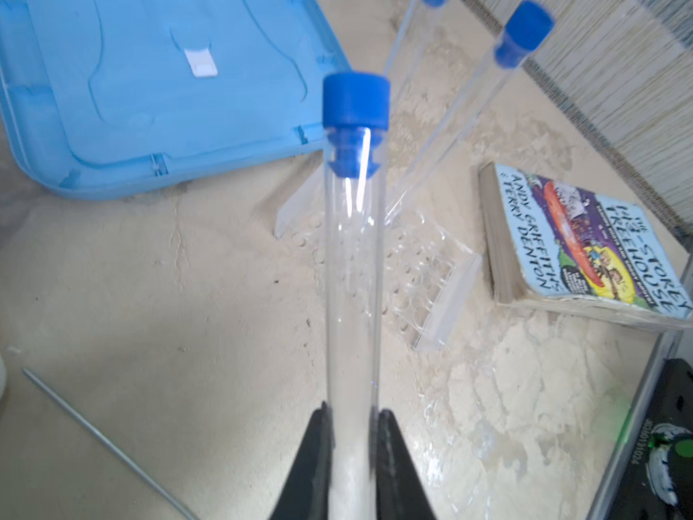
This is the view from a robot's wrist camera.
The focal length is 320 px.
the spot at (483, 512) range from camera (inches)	8.3
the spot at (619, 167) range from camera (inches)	16.7
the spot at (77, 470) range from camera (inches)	6.5
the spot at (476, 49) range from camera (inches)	15.3
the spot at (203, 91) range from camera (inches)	9.8
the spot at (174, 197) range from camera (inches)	8.8
